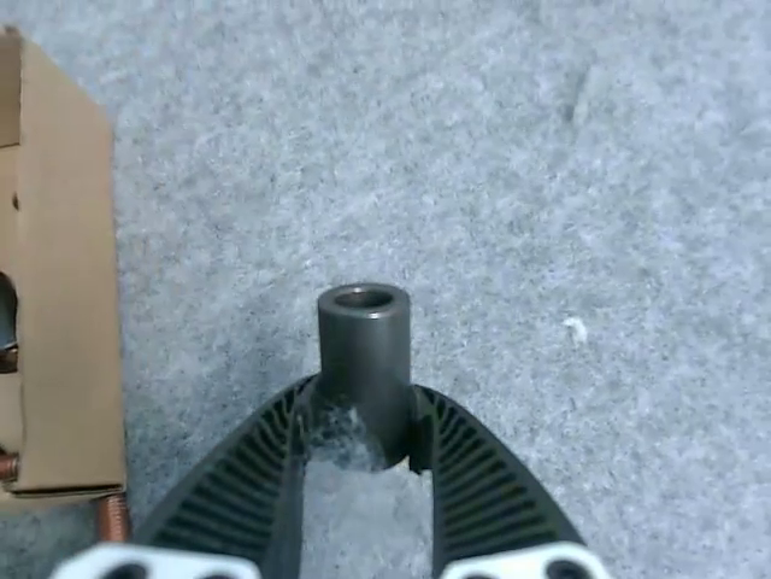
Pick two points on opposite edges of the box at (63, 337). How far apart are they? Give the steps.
Physical size ≈ 14.3 cm
Edges: (63, 72), (63, 502)
Size in the image = 502 - 72 = 430 px
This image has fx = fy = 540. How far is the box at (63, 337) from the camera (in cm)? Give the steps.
Distance = focal length · physical size / size in the image = 540 · 14.3 / 430 = 18.0 cm
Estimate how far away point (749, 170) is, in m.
0.188
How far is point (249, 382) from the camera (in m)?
0.186
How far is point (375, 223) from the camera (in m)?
0.199
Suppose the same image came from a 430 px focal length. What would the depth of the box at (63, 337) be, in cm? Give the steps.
Distance = focal length · physical size / size in the image = 430 · 14.3 / 430 = 14.3 cm
